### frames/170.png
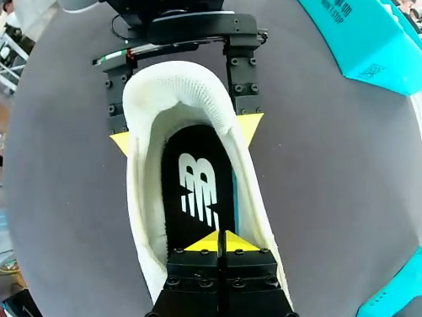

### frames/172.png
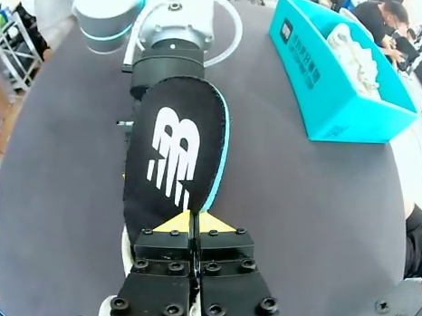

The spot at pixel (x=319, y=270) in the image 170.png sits 16 centimeters from the camera.
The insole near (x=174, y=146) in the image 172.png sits 12 centimeters from the camera.
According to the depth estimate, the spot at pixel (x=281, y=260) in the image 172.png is 24 centimeters from the camera.
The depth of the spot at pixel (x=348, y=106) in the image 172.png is 22 centimeters.
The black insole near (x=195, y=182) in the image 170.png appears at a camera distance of 13 centimeters.
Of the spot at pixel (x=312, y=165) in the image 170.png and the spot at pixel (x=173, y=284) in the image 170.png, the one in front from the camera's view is the spot at pixel (x=173, y=284) in the image 170.png.
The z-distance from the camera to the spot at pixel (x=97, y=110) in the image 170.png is 18 centimeters.
